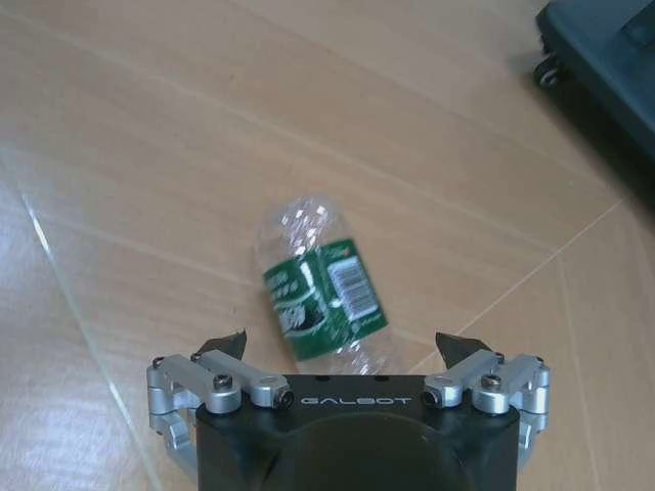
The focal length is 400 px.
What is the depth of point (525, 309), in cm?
33.3
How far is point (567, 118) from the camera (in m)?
0.492
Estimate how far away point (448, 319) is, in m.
0.300
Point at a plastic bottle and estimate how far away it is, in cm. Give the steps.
Position in the image: (323, 297)
Opposite edges: (277, 312), (369, 277)
Apparent span = √((369 − 277)² + (312 − 277)²) = 98 px
Actual span ≈ 5.3 cm
Distance = focal length × actual span ÷ apparent span = 400 × 5.3 ÷ 98 = 21.6 cm
